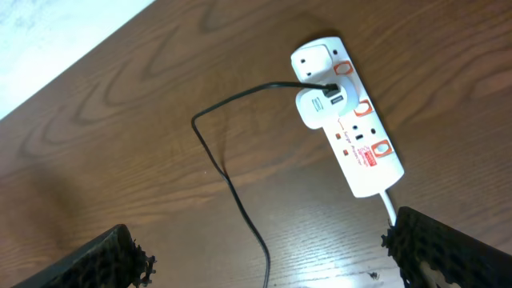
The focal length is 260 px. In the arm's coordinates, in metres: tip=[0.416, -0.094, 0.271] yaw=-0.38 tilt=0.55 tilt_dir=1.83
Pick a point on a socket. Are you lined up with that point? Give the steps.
Socket: at (351, 127)
Where the gripper would land: (325, 169)
Offset right in the picture ≈ 0.034 m
Offset up in the picture ≈ 0.057 m
Picture right, in the arm's axes = (cos(yaw), sin(yaw)) = (cos(-0.38), sin(-0.38)) = (0.929, -0.371)
Picture up, in the arm's axes = (-sin(yaw), cos(yaw)) = (0.371, 0.929)
Move = offset right × picture right + offset up × picture up = 0.034 × (0.929, -0.371) + 0.057 × (0.371, 0.929) = (0.053, 0.040) m
Goal = tip + move = (0.416, -0.094) + (0.053, 0.040) = (0.469, -0.054) m
Distance to move = √(0.053² + 0.040²) = 0.066 m
Lined up (within 0.02 m)? 0.066 ≥ 0.02, so no
